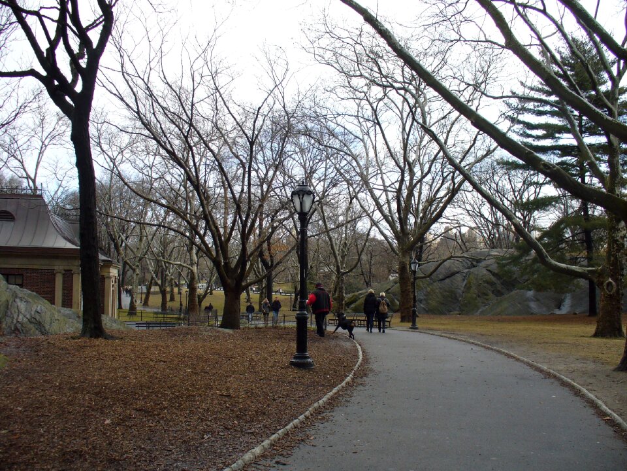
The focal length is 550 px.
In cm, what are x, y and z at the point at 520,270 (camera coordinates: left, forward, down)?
(-1231, 3281, 208)

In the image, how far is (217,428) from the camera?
6418mm

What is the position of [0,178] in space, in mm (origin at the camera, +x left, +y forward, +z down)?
(24867, 43875, -4486)

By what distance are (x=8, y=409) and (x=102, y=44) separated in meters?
9.71

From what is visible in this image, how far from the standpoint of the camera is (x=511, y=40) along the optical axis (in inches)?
344

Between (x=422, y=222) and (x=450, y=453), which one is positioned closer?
(x=450, y=453)

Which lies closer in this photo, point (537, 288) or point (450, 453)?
point (450, 453)

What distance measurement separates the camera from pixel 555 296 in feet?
130

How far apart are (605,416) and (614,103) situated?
13.8 meters

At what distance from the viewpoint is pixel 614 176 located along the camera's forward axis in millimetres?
18000

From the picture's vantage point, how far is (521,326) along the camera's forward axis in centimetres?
2714

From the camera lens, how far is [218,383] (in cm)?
848

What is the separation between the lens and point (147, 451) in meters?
5.43

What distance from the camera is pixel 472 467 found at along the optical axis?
5.44 metres

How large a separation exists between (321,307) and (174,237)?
30.6 metres

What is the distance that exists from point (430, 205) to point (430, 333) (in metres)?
11.1

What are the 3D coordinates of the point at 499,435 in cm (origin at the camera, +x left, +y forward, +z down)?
(-223, 661, 239)

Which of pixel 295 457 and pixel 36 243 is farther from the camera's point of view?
pixel 36 243

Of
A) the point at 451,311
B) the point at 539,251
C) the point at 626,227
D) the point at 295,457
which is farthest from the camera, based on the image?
the point at 451,311

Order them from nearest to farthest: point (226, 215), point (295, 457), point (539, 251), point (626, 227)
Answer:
point (295, 457), point (539, 251), point (626, 227), point (226, 215)

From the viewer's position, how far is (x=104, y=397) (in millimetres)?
6980

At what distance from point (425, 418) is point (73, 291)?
27.3 m

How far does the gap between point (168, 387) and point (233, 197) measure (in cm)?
1220
